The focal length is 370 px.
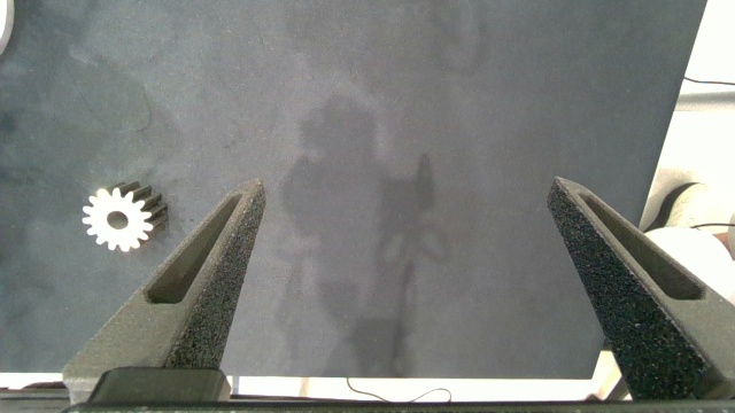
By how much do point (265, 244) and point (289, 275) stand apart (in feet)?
0.121

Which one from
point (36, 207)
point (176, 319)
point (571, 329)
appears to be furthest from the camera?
point (571, 329)

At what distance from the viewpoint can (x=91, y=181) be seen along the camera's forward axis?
0.306m

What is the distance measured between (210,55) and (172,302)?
0.265 meters

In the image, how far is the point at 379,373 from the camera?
384mm

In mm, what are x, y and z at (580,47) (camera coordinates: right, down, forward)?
(179, -138, 319)

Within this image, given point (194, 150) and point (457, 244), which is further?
point (457, 244)

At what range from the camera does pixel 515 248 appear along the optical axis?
0.363 m

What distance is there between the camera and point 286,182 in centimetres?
32.3

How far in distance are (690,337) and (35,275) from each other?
434 millimetres

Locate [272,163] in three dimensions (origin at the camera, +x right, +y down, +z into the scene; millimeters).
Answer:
(-85, -37, 318)

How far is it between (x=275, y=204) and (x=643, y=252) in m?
0.281

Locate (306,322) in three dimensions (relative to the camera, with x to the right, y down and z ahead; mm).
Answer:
(-64, 112, 360)

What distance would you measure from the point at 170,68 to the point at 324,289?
22.8 centimetres

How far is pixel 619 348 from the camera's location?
0.296 ft

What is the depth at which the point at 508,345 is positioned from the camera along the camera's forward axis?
39.1cm

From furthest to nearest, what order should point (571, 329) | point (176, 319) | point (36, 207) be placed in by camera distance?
point (571, 329), point (36, 207), point (176, 319)

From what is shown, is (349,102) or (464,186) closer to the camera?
(349,102)

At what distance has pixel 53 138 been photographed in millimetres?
295

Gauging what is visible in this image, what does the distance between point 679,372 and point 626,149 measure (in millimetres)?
341

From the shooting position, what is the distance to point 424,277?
361mm

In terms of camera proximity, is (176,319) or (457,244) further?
(457,244)

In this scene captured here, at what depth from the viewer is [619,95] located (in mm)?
334
